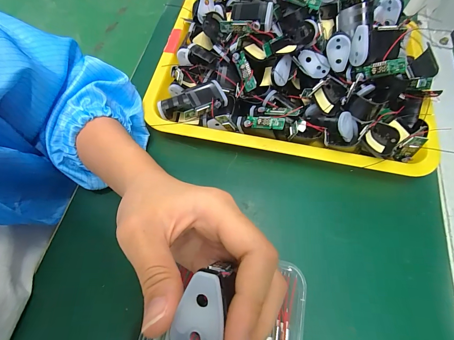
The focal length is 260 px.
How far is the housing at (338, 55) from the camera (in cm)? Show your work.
Edge pixels: (340, 33), (335, 72)
Physical span ≈ 4.1 cm
Span in pixels = sqrt((340 - 335)^2 + (72 - 33)^2) = 39 px
Depth = focal length * physical span / span in pixels = 260 * 4.1 / 39 = 27.3 cm
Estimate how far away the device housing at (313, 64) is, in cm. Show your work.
Edge pixels: (297, 56), (328, 72)
Physical span ≈ 3.7 cm
Span in pixels = sqrt((328 - 297)^2 + (72 - 56)^2) = 35 px
Depth = focal length * physical span / span in pixels = 260 * 3.7 / 35 = 27.5 cm
